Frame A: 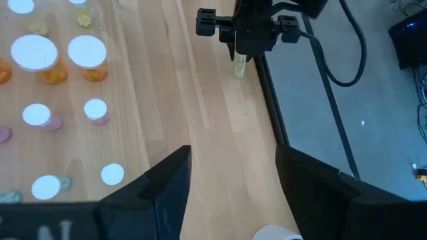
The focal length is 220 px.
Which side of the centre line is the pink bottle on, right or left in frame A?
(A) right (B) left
B
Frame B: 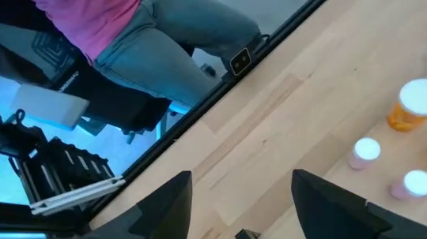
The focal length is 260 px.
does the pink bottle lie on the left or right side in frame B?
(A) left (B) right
B
